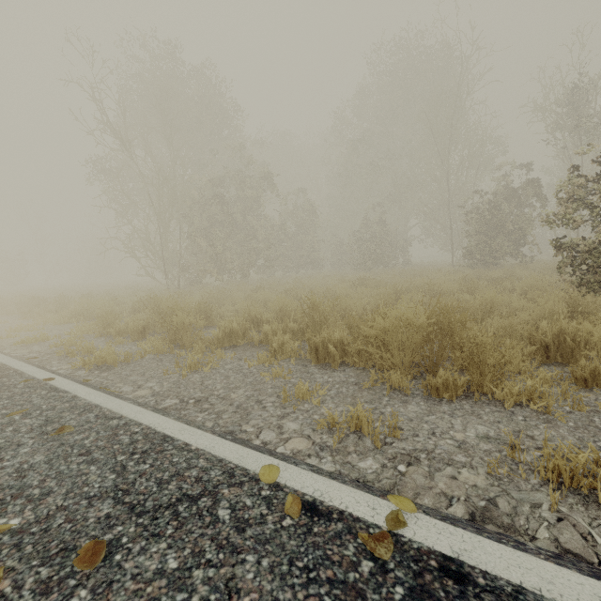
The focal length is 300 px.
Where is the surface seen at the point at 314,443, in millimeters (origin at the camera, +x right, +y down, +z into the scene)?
(95, 998, 2094)

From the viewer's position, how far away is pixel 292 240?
70.0 feet

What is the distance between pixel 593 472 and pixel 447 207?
18884 millimetres

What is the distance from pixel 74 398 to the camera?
9.24 feet

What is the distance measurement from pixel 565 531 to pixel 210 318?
6.11 metres

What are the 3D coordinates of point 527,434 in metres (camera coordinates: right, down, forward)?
(1.57, 0.93, 2.09)

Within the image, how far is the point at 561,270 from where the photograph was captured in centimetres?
561

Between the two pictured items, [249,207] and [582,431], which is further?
[249,207]

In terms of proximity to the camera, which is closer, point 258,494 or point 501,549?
point 501,549

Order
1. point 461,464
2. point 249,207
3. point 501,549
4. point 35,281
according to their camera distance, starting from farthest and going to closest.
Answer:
1. point 35,281
2. point 249,207
3. point 461,464
4. point 501,549

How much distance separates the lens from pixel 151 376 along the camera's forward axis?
376cm

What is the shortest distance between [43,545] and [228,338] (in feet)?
12.2

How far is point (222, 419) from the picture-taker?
2.52 meters

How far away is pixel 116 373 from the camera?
3.95m

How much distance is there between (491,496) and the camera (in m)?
1.55

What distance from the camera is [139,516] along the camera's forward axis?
4.49 feet

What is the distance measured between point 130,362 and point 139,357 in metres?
0.26

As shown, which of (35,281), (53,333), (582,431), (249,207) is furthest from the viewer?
(35,281)

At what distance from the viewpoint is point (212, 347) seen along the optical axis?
14.8ft

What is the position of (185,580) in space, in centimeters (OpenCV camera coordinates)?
(-41, 99, 107)

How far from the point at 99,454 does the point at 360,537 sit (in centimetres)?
165

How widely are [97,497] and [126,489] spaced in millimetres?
127

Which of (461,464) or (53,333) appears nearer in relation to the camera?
(461,464)
